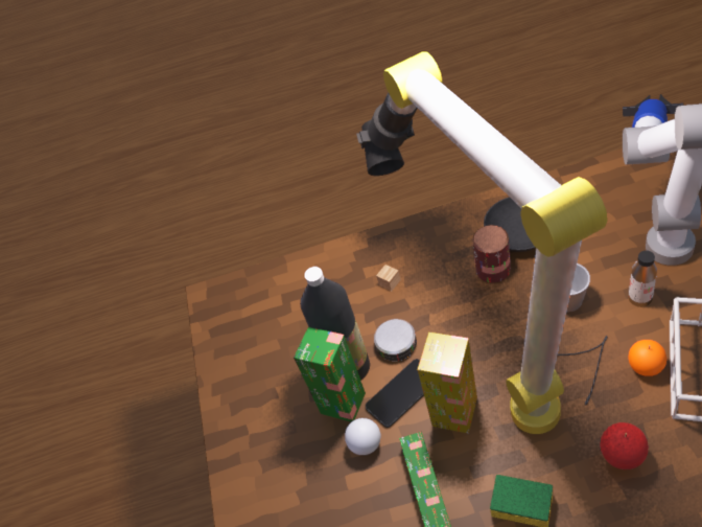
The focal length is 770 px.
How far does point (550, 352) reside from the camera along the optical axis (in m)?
1.182

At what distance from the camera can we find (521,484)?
4.312 feet

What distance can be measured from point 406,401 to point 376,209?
52.39 inches

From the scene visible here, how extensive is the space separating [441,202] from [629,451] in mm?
1524

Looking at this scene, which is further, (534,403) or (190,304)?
(190,304)

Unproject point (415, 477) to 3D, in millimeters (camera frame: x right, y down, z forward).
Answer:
(114, 379, 1361)

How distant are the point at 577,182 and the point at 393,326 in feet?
2.392

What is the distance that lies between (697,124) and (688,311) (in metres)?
0.431

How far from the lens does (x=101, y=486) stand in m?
2.267

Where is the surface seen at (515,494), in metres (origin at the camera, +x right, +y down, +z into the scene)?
(0.281, 0.394, 1.307)

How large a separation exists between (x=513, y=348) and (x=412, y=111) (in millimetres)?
517

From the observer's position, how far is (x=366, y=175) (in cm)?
286.3

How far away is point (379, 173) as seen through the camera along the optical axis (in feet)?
5.106

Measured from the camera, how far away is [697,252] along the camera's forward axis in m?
1.581

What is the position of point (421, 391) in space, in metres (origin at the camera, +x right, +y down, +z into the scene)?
(0.138, 0.250, 1.500)

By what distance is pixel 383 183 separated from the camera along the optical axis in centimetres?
281.7

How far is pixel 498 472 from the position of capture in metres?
1.375

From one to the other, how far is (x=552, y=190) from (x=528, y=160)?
8.4 cm

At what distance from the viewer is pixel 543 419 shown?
4.535 feet
